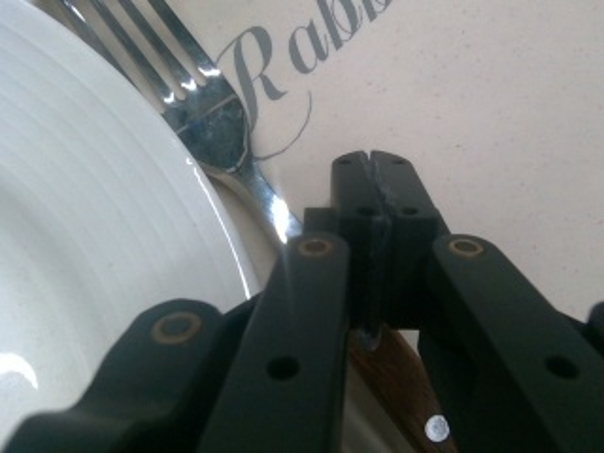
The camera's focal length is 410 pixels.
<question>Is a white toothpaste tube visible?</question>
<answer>No.</answer>
<question>Give a pixel on a fork, and its distance along the optical axis in m.</question>
<answer><208, 114>, 0.112 m</answer>
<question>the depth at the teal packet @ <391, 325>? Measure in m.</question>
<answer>No teal packet in this image.</answer>
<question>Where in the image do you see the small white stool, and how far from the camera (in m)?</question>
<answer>Not in view.</answer>
